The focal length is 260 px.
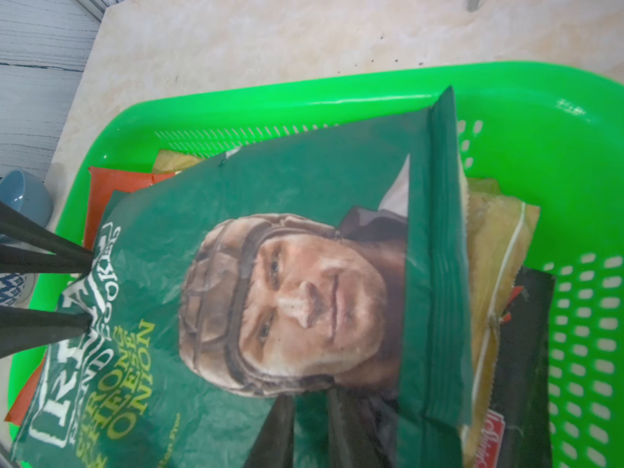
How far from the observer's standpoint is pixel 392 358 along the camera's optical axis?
88 mm

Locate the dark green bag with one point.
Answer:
(169, 210)

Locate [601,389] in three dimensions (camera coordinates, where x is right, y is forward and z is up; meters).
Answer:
(0.102, 0.089, -0.051)

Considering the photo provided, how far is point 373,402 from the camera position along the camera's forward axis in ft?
0.280

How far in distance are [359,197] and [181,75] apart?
0.385m

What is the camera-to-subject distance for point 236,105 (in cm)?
17.7

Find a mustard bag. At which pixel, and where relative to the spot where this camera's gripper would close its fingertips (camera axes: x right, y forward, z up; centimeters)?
(497,242), offset (8.2, 2.4, 5.2)

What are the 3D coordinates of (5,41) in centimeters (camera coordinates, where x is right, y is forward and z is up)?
(-50.9, 45.5, 29.8)

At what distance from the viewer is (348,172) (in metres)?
0.118

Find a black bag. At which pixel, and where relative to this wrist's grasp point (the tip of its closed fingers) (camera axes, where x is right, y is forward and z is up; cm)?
(523, 364), offset (8.4, 1.0, 0.7)

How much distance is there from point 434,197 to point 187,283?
12.6cm

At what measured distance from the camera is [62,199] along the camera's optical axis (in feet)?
1.412

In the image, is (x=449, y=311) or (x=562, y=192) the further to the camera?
(x=562, y=192)

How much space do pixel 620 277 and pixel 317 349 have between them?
0.111 meters

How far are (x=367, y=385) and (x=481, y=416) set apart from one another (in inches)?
1.95

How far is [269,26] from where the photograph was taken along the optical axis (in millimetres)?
329

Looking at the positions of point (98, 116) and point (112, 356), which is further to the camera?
point (98, 116)

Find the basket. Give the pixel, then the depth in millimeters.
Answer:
[612,162], 96 millimeters

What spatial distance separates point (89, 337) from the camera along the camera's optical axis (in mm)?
159

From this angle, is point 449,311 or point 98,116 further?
point 98,116

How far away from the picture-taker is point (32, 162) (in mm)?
489
